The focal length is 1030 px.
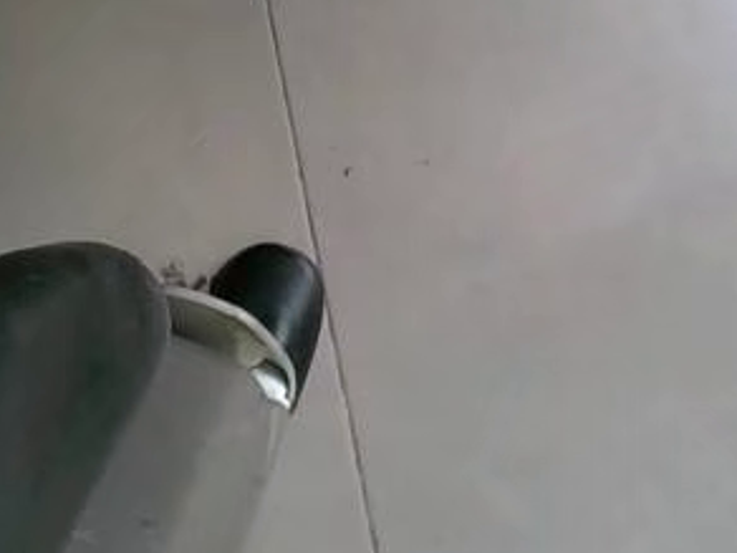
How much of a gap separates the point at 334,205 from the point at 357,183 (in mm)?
20

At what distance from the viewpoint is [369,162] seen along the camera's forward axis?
0.650 metres

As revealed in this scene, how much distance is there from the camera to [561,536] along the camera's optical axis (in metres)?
0.660

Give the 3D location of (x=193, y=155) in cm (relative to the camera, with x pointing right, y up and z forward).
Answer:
(-11.2, 7.8, 65.0)

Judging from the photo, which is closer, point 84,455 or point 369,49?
point 84,455

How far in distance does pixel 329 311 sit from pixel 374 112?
130 millimetres

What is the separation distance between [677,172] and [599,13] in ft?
0.374

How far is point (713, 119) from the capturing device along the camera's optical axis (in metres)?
0.650

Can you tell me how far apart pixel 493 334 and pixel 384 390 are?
77 mm

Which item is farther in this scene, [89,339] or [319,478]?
[319,478]

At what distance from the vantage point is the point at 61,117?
64.9 centimetres

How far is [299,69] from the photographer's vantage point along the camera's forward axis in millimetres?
648

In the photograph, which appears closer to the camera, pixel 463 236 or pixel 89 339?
pixel 89 339

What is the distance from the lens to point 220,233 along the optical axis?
0.652 metres

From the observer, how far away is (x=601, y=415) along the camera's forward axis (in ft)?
2.152

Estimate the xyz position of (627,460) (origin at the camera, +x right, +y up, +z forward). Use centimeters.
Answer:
(16.3, -11.5, 65.7)

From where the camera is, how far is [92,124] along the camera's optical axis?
649mm

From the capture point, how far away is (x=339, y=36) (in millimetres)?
647

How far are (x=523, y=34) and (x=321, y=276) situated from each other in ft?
0.665

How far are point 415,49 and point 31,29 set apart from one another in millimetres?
248

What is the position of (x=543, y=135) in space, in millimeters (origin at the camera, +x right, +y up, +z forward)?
(112, 91, 649)
